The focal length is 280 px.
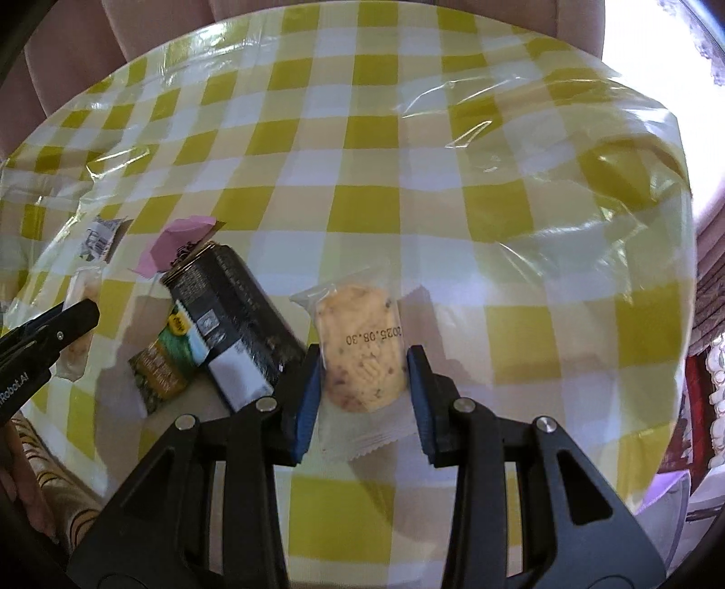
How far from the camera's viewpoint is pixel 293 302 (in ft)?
0.58

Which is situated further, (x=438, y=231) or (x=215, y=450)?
(x=438, y=231)

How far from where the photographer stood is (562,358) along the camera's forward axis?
6.01 inches

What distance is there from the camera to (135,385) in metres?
0.12

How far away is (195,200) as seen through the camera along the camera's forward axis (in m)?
0.23

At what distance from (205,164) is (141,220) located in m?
0.10

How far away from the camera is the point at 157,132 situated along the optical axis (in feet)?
0.95

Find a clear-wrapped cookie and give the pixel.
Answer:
(363,354)

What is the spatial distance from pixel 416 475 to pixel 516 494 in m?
0.06

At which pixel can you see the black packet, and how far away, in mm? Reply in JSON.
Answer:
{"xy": [240, 312], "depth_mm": 156}

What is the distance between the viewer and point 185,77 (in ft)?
0.94

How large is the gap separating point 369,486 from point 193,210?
26.6cm

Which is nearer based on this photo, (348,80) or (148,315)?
(148,315)

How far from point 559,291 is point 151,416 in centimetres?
30.1

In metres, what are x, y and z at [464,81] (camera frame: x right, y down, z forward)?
(0.109, -0.223, 0.238)

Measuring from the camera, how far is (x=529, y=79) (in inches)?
7.20

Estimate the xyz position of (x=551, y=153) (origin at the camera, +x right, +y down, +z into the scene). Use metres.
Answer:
(0.151, -0.105, 0.173)

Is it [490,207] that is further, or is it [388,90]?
[388,90]

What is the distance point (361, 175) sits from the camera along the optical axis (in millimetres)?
241
